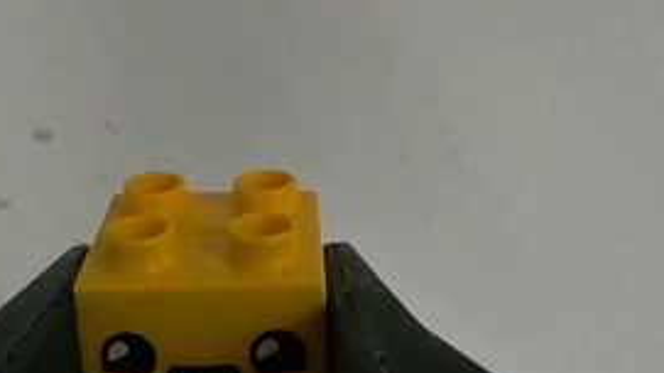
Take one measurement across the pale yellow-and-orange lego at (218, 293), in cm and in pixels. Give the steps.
True size ≈ 3.2 cm
Edges: (74, 296), (324, 291)
Apparent size = √((324 - 74)² + (296 - 291)²) = 250 px
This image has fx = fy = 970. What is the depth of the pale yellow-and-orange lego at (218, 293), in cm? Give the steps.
Depth = focal length · true size / apparent size = 970 · 3.2 / 250 = 12.4 cm
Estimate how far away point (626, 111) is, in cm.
36.8
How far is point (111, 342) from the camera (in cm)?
12.5
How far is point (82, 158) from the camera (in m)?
0.325
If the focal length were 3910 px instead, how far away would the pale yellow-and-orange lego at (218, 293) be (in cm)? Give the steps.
Depth = focal length · true size / apparent size = 3910 · 3.2 / 250 = 50.0 cm
